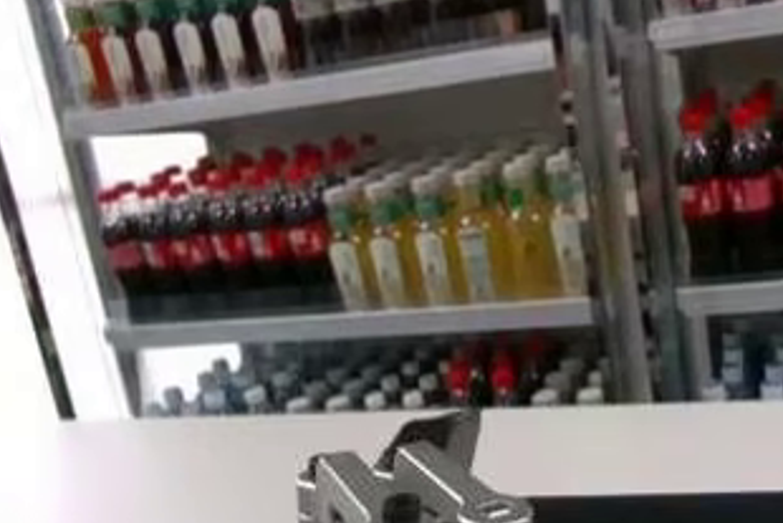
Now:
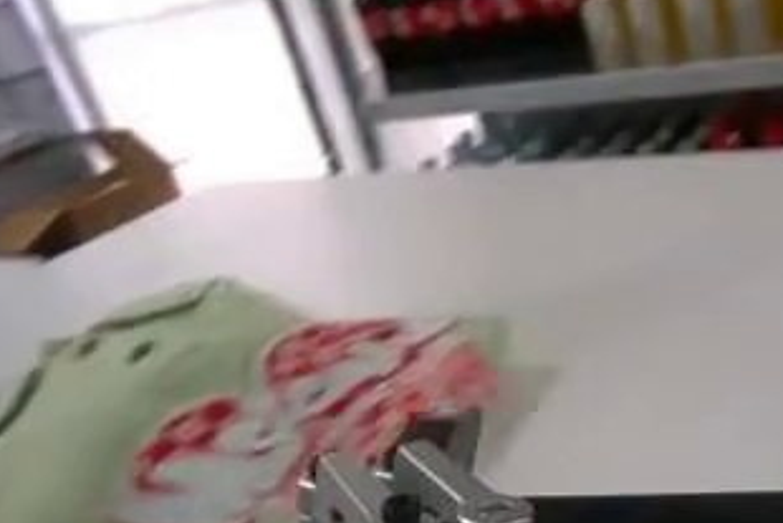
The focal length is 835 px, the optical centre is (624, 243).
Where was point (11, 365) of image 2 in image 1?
out of view
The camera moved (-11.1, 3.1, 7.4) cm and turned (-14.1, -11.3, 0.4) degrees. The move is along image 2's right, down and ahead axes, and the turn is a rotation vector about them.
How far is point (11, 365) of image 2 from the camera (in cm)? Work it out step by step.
In image 1: out of view, so can't triangulate
Estimated depth: about 64.3 cm
